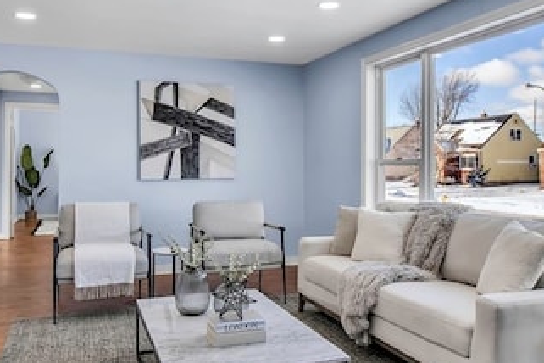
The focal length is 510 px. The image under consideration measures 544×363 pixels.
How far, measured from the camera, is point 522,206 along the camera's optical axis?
3.49m

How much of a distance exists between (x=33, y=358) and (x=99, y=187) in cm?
248

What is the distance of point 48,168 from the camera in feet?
35.2

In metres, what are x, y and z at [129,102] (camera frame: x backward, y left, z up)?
(-5.36, 1.53, 0.84)

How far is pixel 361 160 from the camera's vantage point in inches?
196

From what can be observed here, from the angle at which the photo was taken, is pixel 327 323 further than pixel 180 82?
No

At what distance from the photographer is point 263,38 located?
4.84 m

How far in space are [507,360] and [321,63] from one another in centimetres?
409

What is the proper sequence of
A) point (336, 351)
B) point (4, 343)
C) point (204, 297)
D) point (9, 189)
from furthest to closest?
point (9, 189)
point (4, 343)
point (204, 297)
point (336, 351)

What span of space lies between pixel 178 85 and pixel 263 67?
3.48ft

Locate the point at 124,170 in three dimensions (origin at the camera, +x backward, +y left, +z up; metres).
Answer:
(-5.36, 1.58, 0.12)

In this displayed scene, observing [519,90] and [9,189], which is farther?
[9,189]

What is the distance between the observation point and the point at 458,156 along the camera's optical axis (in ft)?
13.2

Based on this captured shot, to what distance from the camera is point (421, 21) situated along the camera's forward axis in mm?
4146

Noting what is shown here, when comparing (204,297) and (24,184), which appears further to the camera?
(24,184)

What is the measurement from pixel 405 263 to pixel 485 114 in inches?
49.0

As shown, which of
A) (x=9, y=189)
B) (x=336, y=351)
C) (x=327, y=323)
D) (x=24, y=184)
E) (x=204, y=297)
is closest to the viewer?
(x=336, y=351)

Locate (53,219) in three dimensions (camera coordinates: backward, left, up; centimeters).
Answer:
(-1071, 471, -81)

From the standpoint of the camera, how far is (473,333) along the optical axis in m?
2.40

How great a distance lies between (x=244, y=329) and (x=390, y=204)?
2247mm

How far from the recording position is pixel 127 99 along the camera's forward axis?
5.35 meters

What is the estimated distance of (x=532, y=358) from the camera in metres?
2.36

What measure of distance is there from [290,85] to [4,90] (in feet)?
15.8
